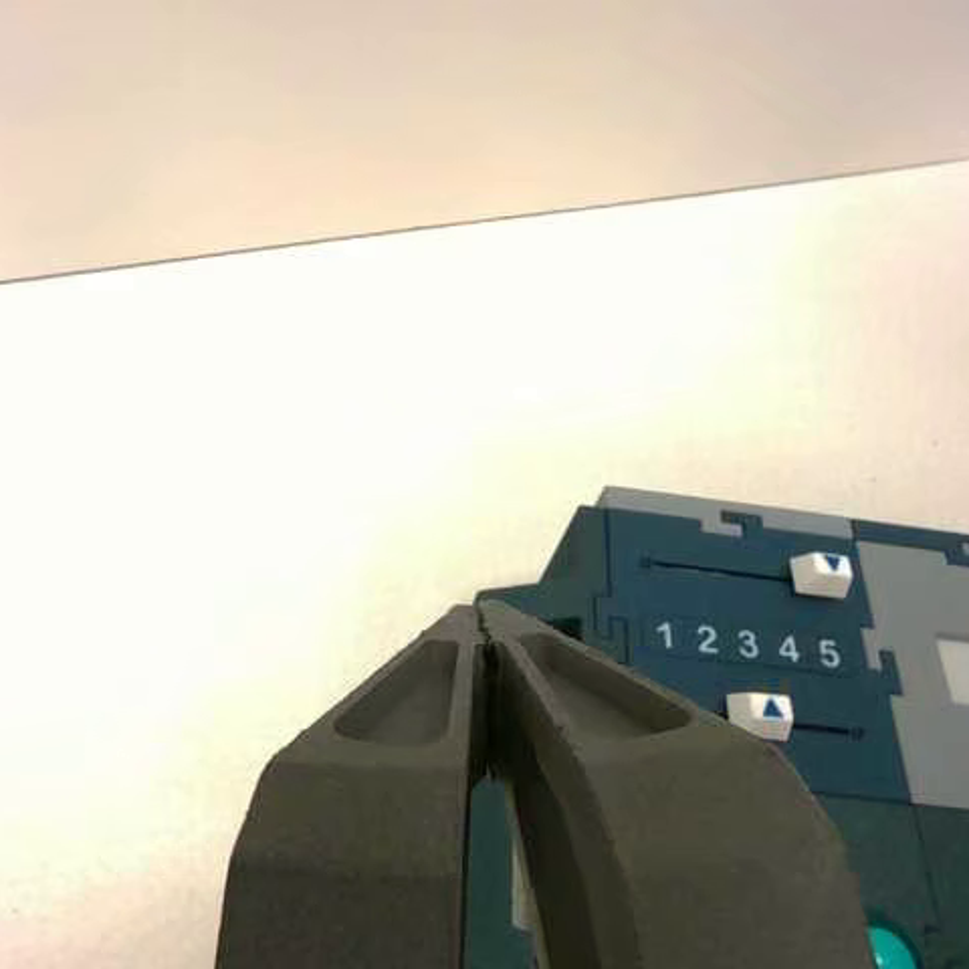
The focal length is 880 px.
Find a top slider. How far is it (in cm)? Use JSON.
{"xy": [820, 576], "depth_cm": 31.0}
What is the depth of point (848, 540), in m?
0.34
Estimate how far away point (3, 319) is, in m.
0.45
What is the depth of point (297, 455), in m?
0.43
